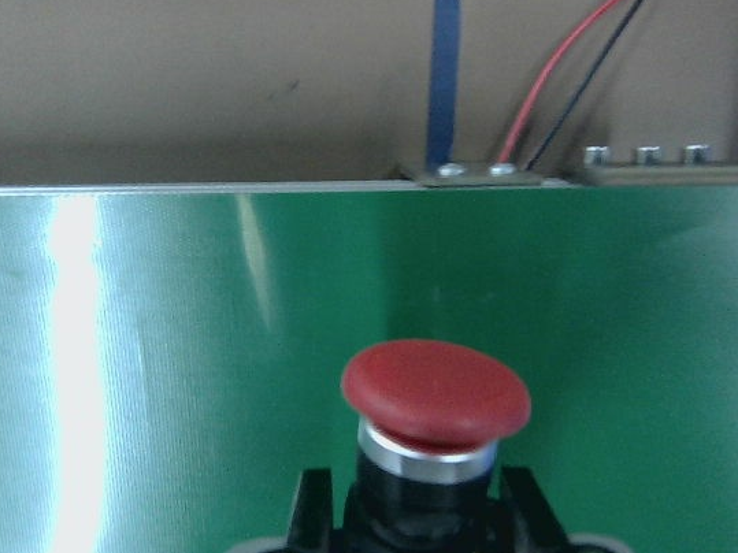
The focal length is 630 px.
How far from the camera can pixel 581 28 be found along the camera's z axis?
10.72 inches

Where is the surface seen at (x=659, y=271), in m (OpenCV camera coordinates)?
(0.085, -0.001, 0.184)

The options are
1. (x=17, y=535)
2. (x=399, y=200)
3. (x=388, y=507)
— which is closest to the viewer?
(x=388, y=507)

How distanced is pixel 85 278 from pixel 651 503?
18.7 cm

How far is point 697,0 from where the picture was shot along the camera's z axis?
10.67 inches

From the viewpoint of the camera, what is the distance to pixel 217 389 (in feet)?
0.633

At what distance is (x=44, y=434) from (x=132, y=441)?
1.05 inches

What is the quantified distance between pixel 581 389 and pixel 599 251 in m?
0.043

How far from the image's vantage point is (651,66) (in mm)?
277

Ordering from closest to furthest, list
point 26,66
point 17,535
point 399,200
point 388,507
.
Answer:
point 388,507
point 399,200
point 17,535
point 26,66

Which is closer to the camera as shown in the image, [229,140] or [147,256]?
[147,256]

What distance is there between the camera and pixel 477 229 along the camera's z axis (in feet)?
0.599

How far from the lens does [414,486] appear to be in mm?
132

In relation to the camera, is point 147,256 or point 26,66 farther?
point 26,66

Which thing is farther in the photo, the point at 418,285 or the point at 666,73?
the point at 666,73

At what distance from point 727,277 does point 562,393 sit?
0.059 m

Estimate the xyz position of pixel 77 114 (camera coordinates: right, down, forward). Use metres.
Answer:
(-0.129, -0.072, 0.280)

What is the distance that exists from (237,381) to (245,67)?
0.150m

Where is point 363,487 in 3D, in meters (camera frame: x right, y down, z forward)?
(-0.001, 0.047, 0.142)

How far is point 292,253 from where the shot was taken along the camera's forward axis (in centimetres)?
18.5

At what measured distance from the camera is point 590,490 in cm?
19.9

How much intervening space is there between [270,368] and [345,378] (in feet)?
0.162

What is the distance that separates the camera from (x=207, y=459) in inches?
7.79
